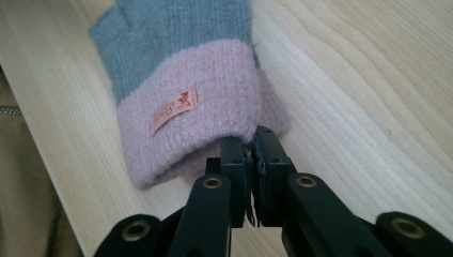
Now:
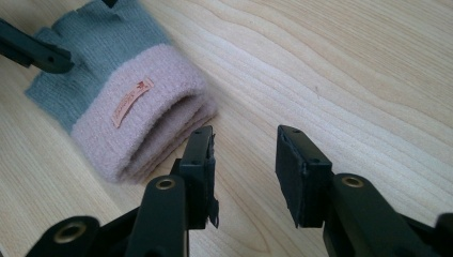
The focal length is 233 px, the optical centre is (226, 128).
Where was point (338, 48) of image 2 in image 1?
[421, 96]
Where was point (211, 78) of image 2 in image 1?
[285, 93]
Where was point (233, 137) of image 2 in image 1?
[296, 159]
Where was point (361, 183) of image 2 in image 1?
on the gripper
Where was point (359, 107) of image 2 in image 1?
[427, 163]
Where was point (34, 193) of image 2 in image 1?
[97, 160]
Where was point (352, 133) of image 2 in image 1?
[413, 186]
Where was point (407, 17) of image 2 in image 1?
out of view
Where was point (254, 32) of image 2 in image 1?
[339, 56]
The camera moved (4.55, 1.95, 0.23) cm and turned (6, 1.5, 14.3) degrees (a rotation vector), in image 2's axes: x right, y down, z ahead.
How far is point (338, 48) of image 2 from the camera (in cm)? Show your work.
In image 1: (421, 96)
Lens distortion: small
Corrected for the turn = (421, 96) rotated by (-6, -1.5, -14.3) degrees = (397, 76)
Parallax in x = 397 - 338 = 59 px
Pixels from centre = 397 - 226 = 171 px
Depth = (focal length * move right - pixels from centre * move ahead) / parallax = (233 * 4.55 - 171 * 0.23) / 59 = (1060.15 - 39.33) / 59 = 1020.82 / 59 = 17.3 cm
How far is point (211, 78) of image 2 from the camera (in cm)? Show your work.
In image 1: (285, 93)
Lens distortion: small
Corrected for the turn = (285, 93) rotated by (-6, -1.5, -14.3) degrees = (271, 105)
Parallax in x = 271 - 211 = 60 px
Pixels from centre = 271 - 226 = 45 px
Depth = (focal length * move right - pixels from centre * move ahead) / parallax = (233 * 4.55 - 45 * 0.23) / 60 = (1060.15 - 10.35) / 60 = 1049.8 / 60 = 17.5 cm
